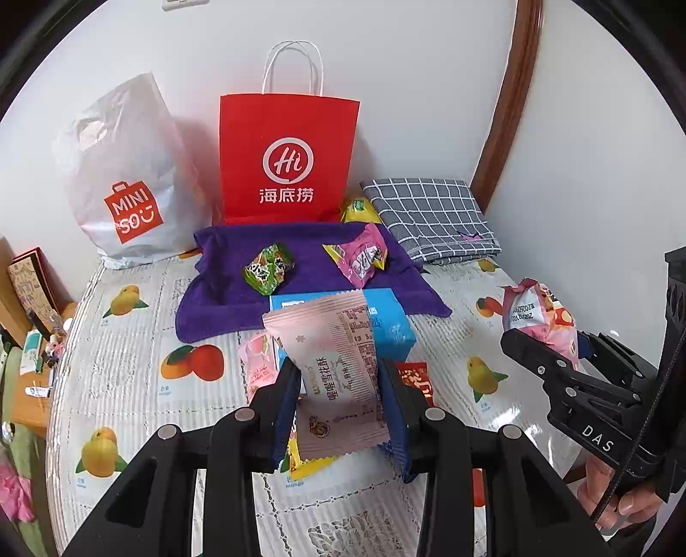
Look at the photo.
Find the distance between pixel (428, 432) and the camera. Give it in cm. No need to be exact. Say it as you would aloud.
Seven centimetres.
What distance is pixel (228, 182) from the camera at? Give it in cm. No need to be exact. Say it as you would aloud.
Thirty-eight centimetres.
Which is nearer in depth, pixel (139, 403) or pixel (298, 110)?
Pixel (139, 403).
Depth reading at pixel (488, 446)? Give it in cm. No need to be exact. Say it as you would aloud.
Six centimetres.
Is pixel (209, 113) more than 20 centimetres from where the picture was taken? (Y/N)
Y.
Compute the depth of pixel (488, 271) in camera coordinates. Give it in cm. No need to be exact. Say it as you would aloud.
Fifty-three centimetres.
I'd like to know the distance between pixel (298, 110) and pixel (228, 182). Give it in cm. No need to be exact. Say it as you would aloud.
Sixteen centimetres.
